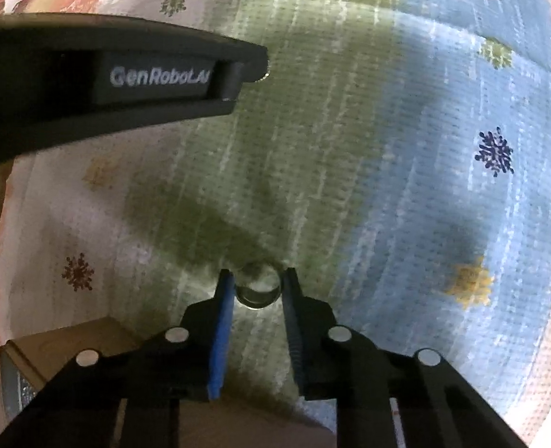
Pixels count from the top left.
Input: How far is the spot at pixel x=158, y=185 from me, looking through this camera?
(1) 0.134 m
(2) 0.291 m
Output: 1
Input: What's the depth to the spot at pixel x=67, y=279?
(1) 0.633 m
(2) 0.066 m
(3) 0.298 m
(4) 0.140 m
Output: 4
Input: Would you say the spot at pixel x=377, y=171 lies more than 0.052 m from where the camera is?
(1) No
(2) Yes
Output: 2
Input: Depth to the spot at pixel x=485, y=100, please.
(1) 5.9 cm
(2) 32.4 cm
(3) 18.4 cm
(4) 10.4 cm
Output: 4
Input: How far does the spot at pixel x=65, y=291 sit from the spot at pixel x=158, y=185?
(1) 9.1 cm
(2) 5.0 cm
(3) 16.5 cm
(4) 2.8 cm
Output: 1
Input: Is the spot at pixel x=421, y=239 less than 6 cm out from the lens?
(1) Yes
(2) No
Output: 2
